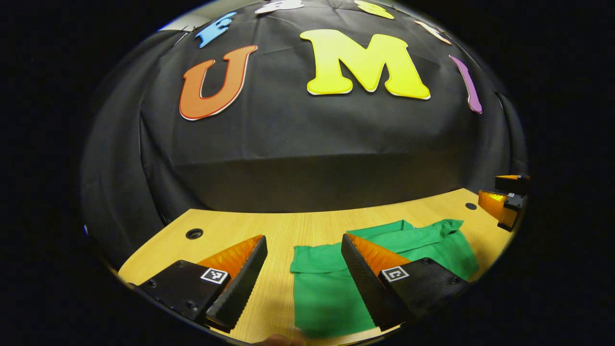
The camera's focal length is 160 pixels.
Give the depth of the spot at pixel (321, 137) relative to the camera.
approx. 332mm
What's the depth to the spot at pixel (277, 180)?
approx. 365mm
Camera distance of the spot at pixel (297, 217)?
approx. 377mm
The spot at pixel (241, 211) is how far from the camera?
approx. 401mm
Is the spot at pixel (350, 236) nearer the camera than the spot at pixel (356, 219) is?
yes
